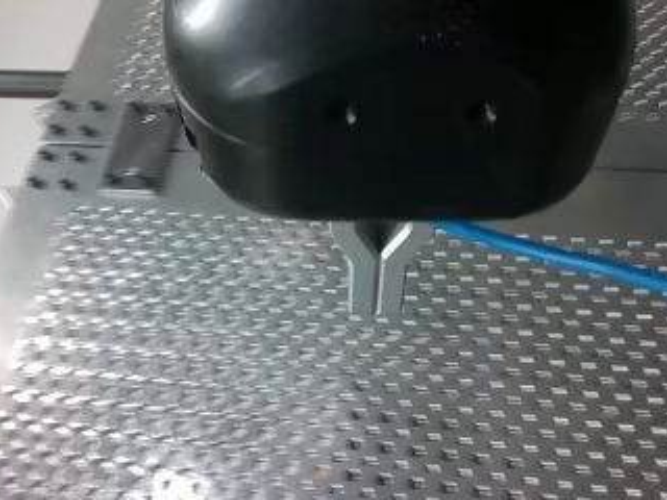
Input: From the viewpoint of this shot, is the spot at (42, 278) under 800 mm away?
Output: yep
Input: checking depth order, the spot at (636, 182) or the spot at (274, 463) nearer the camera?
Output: the spot at (274, 463)
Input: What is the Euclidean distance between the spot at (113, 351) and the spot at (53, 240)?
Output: 122 mm
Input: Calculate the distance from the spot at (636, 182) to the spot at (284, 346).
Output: 302 mm
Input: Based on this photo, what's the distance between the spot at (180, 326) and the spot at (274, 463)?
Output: 128 mm
